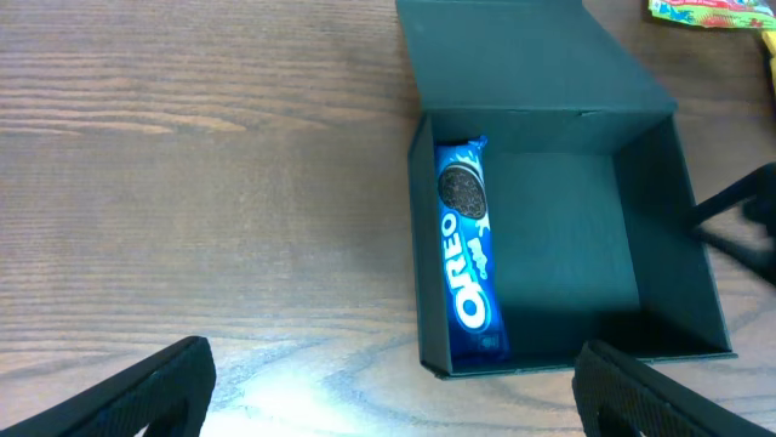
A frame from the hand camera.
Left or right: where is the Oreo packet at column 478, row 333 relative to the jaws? right
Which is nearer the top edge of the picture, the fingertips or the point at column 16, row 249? the point at column 16, row 249
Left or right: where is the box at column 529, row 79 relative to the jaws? right
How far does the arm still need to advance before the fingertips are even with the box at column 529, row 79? 24.4 cm
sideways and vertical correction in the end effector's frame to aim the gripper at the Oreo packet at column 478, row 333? right 5.7 cm / down 10.6 cm
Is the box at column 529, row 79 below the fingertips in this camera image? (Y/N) N
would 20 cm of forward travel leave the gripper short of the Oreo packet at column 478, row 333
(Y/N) N
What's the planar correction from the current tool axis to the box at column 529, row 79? right 10.6 cm / up 3.6 cm
